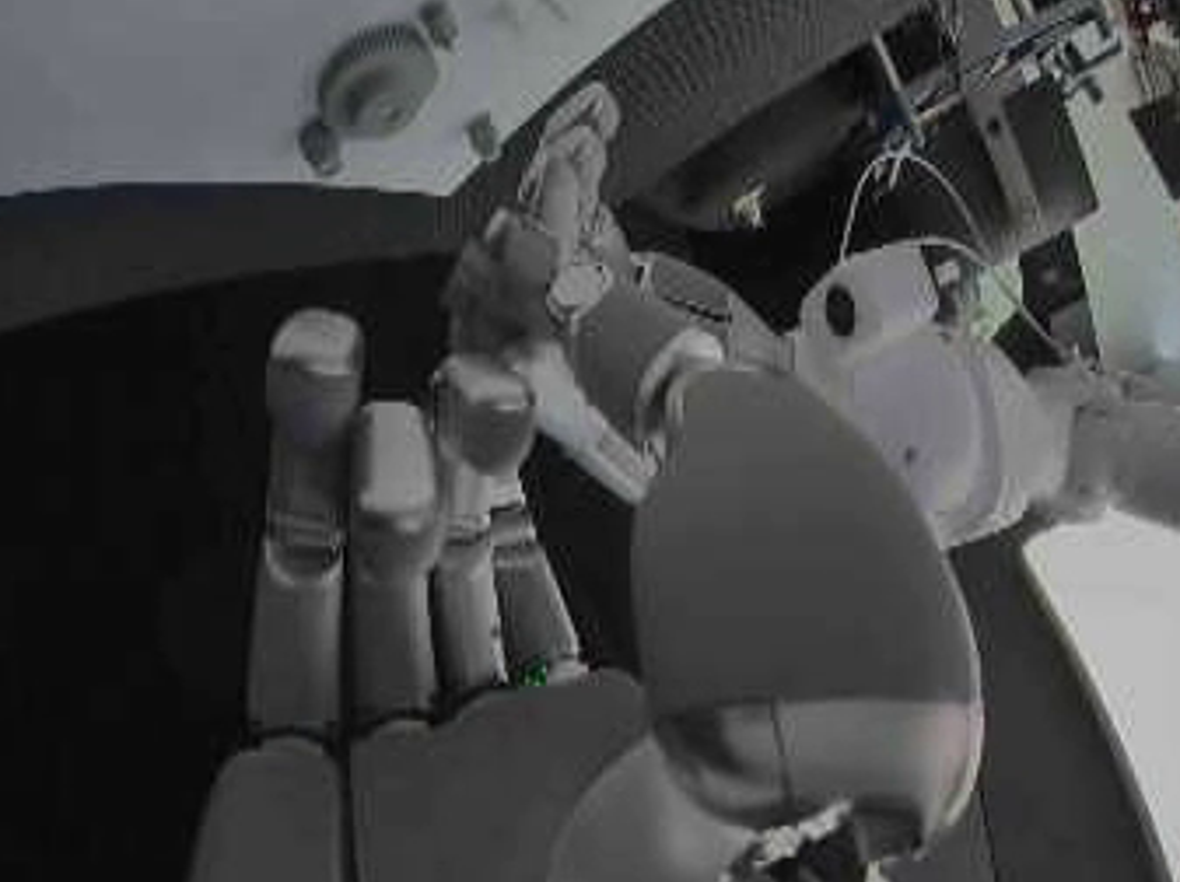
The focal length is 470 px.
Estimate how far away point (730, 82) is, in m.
0.463
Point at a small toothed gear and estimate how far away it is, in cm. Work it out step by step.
Position in the image: (376, 82)
Opposite edges: (379, 29), (379, 134)
Size in pixels = 134 - 29 = 105 px
Actual size ≈ 4.2 cm
Distance from the camera = focal length * actual size / size in pixels = 470 * 4.2 / 105 = 18.8 cm
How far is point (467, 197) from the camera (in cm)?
40.4
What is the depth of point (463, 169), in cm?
34.7
